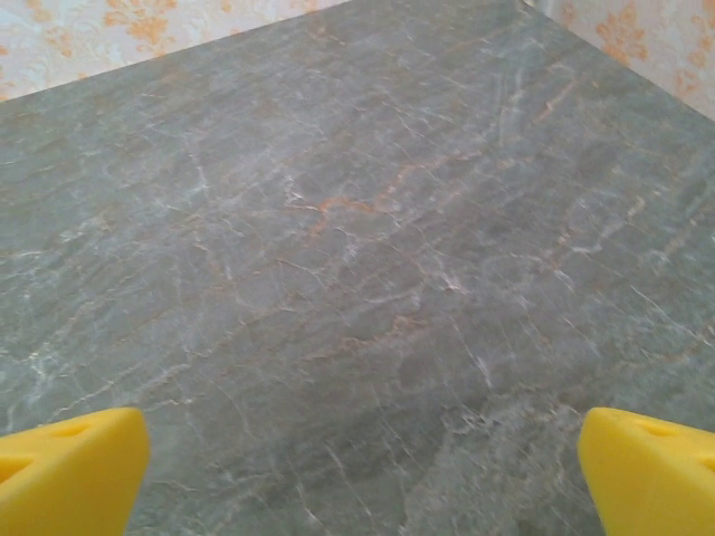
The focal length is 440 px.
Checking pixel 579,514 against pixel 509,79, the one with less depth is pixel 579,514.
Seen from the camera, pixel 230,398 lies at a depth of 6.7 in.
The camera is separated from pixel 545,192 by 8.4 in.
